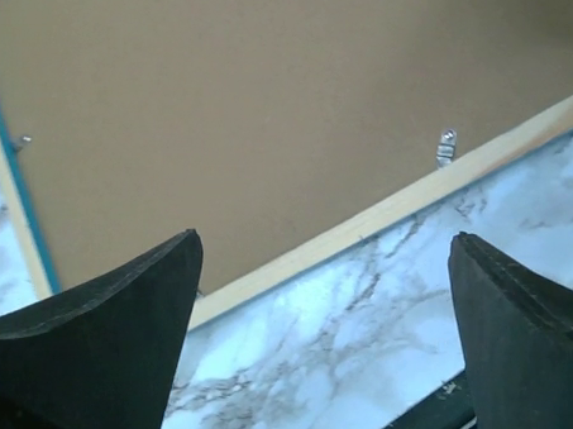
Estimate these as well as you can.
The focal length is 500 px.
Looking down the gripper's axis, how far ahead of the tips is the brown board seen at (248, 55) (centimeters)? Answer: About 19.9 cm, forward only.
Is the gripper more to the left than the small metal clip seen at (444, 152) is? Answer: yes
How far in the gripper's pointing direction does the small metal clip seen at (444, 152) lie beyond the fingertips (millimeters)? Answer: 116 mm ahead.
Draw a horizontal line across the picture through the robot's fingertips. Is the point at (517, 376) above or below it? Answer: The point at (517, 376) appears below the robot's fingertips in the picture.
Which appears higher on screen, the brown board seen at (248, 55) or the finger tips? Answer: In the picture, the brown board seen at (248, 55) appears higher than the finger tips.
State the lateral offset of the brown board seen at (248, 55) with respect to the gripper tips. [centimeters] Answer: My estimate is 6.1 cm left.
